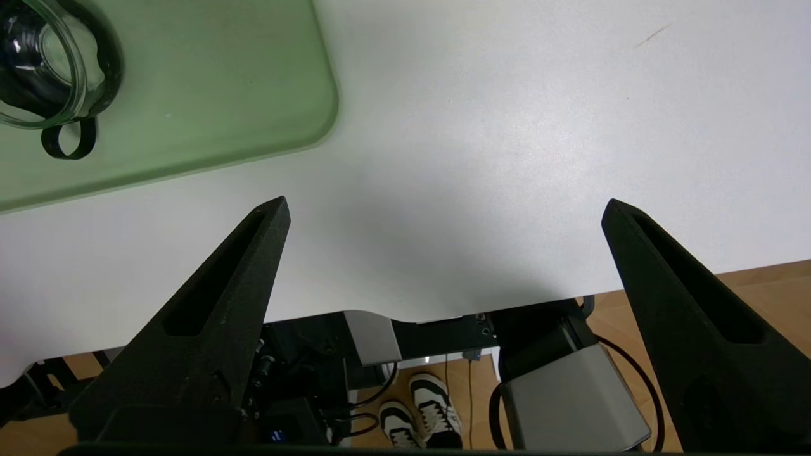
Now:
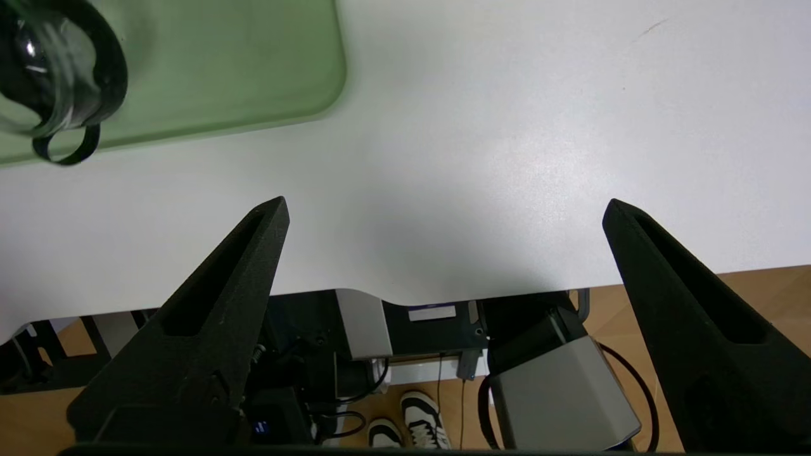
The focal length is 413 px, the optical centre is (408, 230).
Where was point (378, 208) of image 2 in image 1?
[380, 231]
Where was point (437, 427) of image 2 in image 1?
[447, 406]
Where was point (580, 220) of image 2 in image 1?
[584, 229]
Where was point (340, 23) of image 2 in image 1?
[327, 47]
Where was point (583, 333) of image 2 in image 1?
[593, 341]
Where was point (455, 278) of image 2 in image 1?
[462, 293]
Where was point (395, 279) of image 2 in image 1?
[402, 298]
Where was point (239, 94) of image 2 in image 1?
[227, 126]
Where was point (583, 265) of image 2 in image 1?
[589, 273]
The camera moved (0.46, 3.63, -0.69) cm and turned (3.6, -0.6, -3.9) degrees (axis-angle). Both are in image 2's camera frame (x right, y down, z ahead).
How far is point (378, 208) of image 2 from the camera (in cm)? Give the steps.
Same point in image 1: (380, 231)
Lens distortion: small
Corrected for the turn = (380, 231) rotated by (-3.6, 0.6, 3.9) degrees = (383, 255)
Disparity in y = 255 - 208 = 47 px
Pixels from centre = 255 - 230 = 25 px
Depth = (focal length · move down - pixels from centre · move ahead) / disparity = (413 · 3.63 - 25 · (-0.69)) / 47 = (1499.19 - (-17.25)) / 47 = 1516.44 / 47 = 32.3 cm
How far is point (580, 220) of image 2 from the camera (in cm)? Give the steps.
Same point in image 1: (584, 229)
Lens distortion: small
Corrected for the turn = (584, 229) rotated by (-3.6, 0.6, 3.9) degrees = (588, 267)
Disparity in y = 267 - 220 = 47 px
Pixels from centre = 267 - 230 = 37 px
Depth = (focal length · move down - pixels from centre · move ahead) / disparity = (413 · 3.63 - 37 · (-0.69)) / 47 = (1499.19 - (-25.53)) / 47 = 1524.72 / 47 = 32.4 cm
